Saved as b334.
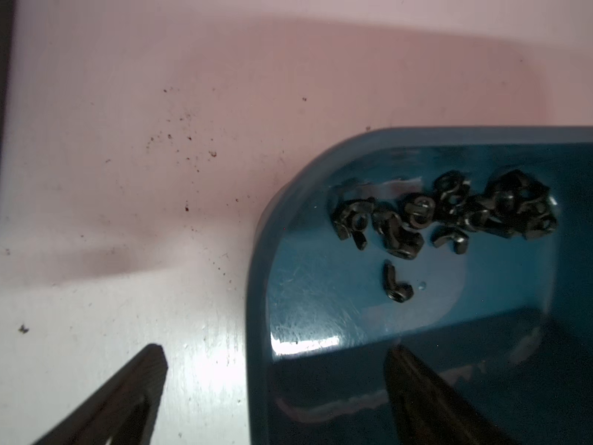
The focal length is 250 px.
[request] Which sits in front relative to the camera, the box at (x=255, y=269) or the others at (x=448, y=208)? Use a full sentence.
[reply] Comparing how far the box at (x=255, y=269) and the others at (x=448, y=208) are from the camera, the nearer is the box.
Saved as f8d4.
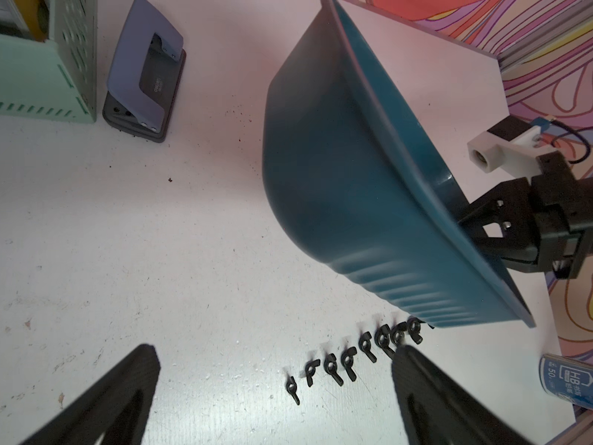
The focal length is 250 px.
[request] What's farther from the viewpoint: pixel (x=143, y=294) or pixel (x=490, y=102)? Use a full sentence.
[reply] Between pixel (x=143, y=294) and pixel (x=490, y=102), the more distant from the lens is pixel (x=490, y=102).
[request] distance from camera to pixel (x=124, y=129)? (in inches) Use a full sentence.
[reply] From where the picture was taken, pixel (x=124, y=129) is about 8.8 in away.
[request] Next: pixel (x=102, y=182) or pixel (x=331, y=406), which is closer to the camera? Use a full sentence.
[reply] Comparing pixel (x=102, y=182) with pixel (x=331, y=406), the nearer to the camera is pixel (x=102, y=182).
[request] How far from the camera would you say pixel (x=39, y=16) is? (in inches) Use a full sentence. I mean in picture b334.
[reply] In camera coordinates, pixel (x=39, y=16) has a depth of 3.6 in.
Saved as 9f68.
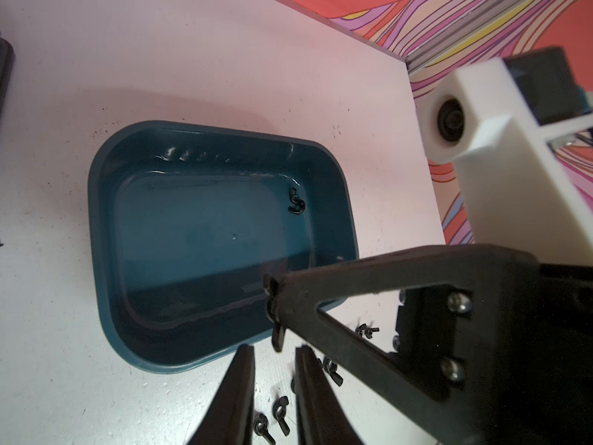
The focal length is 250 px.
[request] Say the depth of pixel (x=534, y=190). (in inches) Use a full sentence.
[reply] The distance from the camera to pixel (x=534, y=190) comes out to 4.2 in.
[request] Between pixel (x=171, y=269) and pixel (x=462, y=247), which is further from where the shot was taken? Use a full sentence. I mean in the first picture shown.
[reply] Looking at pixel (x=462, y=247) and pixel (x=171, y=269), the one further back is pixel (x=462, y=247).
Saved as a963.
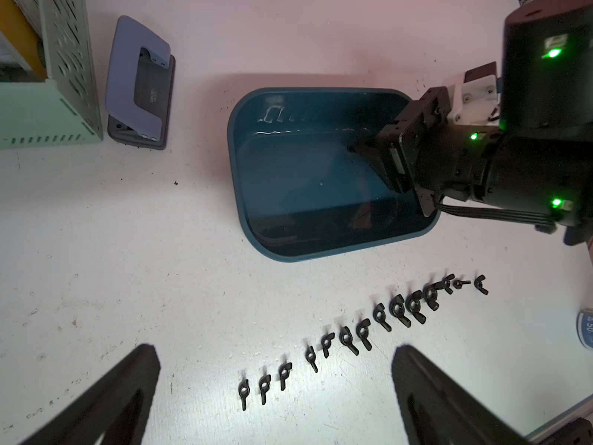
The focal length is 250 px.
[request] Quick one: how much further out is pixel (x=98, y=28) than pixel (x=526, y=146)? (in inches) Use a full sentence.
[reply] Taking pixel (x=526, y=146) as the reference, pixel (x=98, y=28) is farther away by 2.7 in.
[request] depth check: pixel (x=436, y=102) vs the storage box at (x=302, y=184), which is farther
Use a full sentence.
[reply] Seen from the camera, of pixel (x=436, y=102) and the storage box at (x=302, y=184) the further one is the storage box at (x=302, y=184).
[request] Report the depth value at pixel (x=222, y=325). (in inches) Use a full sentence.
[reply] Relative to the camera, pixel (x=222, y=325) sits at a depth of 10.4 in.
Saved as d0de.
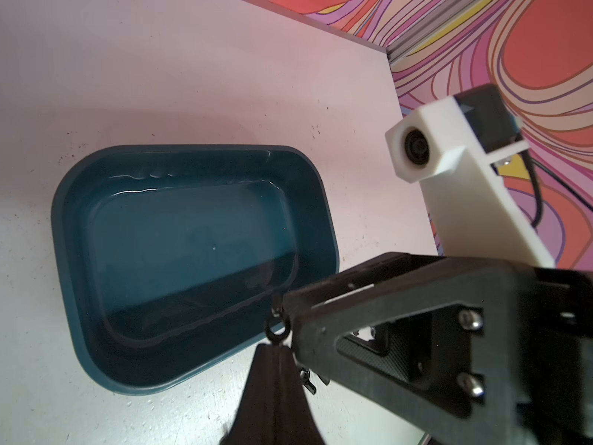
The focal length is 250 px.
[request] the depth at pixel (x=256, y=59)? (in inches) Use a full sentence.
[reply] Pixel (x=256, y=59) lies at roughly 13.7 in from the camera.
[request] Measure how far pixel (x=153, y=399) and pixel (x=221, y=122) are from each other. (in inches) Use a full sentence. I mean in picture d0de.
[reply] The Euclidean distance from pixel (x=153, y=399) to pixel (x=221, y=122) measures 10.8 in.
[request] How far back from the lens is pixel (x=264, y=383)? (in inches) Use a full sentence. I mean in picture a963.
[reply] Pixel (x=264, y=383) lies at roughly 10.8 in from the camera.
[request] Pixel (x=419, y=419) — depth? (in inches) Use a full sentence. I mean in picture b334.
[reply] Pixel (x=419, y=419) sits 3.2 in from the camera.
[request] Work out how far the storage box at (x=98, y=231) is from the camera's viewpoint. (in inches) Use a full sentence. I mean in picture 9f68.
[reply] The range from the camera to the storage box at (x=98, y=231) is 5.6 in.
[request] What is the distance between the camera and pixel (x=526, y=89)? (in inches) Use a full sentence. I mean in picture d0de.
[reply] Along the camera's viewing axis, pixel (x=526, y=89) is 20.4 in out.
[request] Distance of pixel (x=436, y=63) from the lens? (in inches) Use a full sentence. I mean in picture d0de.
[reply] The distance from the camera to pixel (x=436, y=63) is 23.8 in.
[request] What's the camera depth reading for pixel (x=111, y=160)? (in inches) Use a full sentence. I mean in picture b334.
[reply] From the look of it, pixel (x=111, y=160) is 4.2 in from the camera.
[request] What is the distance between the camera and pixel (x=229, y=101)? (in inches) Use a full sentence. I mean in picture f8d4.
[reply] Seen from the camera, pixel (x=229, y=101) lies at a depth of 11.3 in.
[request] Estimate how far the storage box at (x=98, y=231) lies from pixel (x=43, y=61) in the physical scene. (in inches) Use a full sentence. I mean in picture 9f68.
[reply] The direct distance between pixel (x=43, y=61) and the storage box at (x=98, y=231) works out to 6.0 in.
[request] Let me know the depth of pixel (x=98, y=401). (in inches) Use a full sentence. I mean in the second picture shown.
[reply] Relative to the camera, pixel (x=98, y=401) sits at a depth of 2.5 in.
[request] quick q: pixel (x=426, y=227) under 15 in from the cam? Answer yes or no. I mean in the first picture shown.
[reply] yes
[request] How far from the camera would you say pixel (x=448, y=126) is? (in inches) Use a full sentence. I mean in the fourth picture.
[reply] Measured from the camera, pixel (x=448, y=126) is 9.0 in away.
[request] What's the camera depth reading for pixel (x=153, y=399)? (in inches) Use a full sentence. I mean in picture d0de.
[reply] Seen from the camera, pixel (x=153, y=399) lies at a depth of 8.3 in.
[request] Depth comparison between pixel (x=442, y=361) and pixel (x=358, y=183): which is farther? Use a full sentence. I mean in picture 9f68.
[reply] Between pixel (x=358, y=183) and pixel (x=442, y=361), the one that lies farther from the camera is pixel (x=358, y=183).
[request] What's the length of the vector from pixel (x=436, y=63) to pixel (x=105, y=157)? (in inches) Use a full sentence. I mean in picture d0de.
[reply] As the crow flies, pixel (x=436, y=63) to pixel (x=105, y=157) is 27.7 in.
